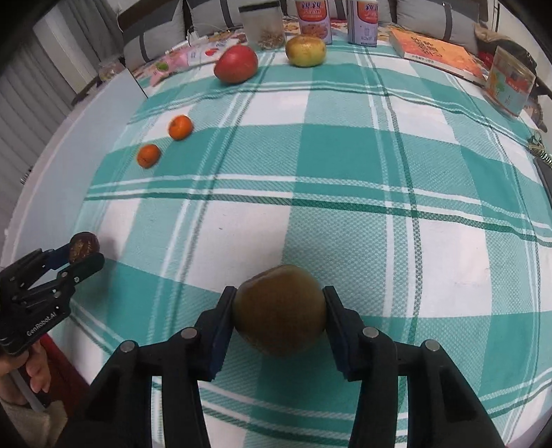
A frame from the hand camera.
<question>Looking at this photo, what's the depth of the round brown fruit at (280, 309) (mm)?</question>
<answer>approx. 86 mm</answer>
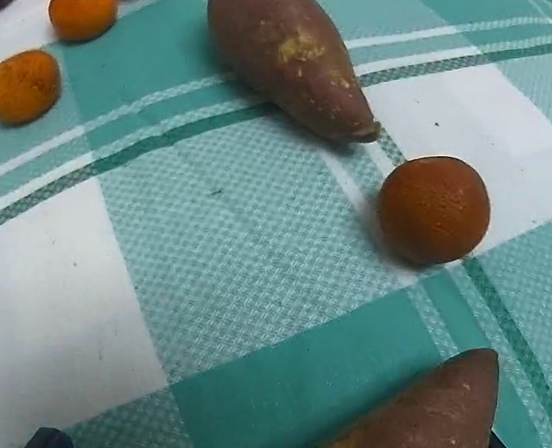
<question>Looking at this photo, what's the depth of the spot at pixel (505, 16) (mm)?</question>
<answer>approx. 208 mm</answer>
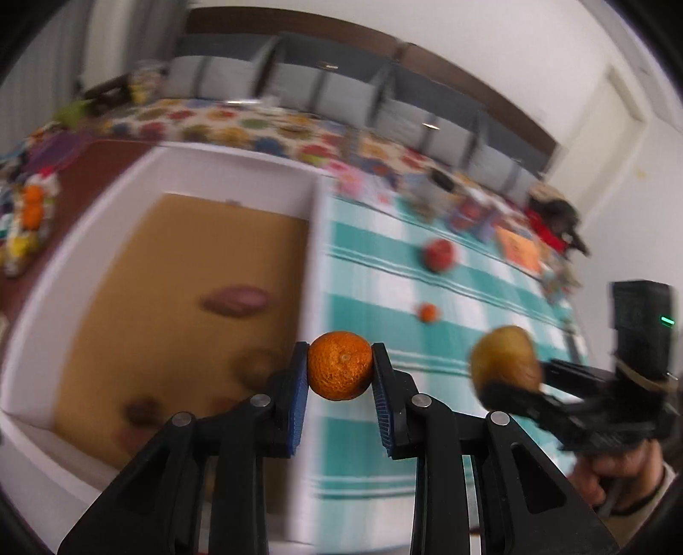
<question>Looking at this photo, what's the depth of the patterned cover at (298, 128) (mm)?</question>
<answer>approx. 946 mm</answer>
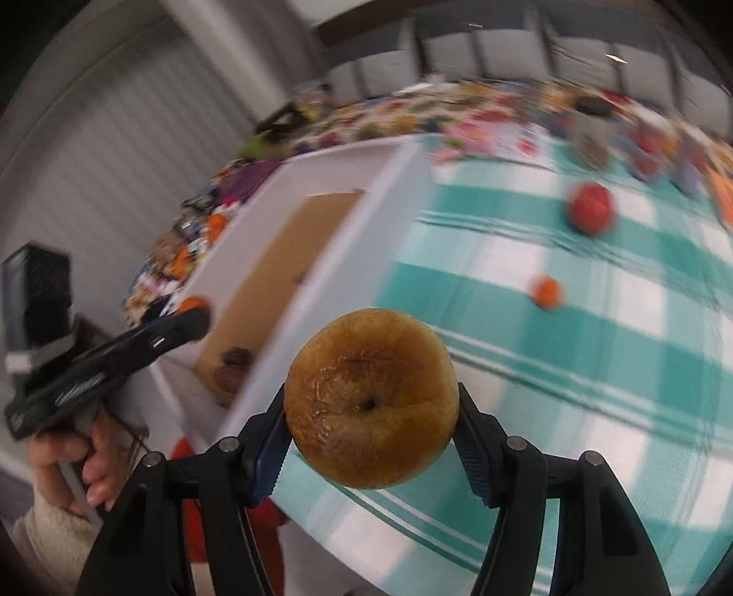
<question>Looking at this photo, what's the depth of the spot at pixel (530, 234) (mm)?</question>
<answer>approx. 306 mm</answer>
